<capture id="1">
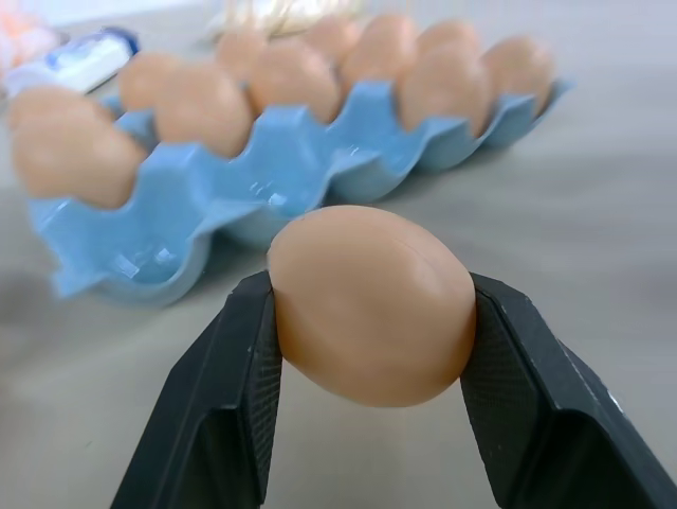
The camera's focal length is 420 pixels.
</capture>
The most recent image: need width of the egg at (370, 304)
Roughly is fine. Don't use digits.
Four centimetres.
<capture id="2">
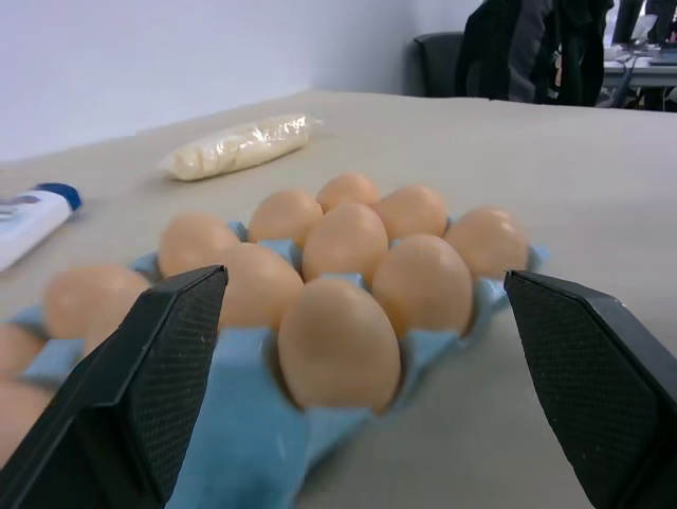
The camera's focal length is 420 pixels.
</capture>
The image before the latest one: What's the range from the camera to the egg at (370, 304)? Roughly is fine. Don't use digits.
Eight centimetres.
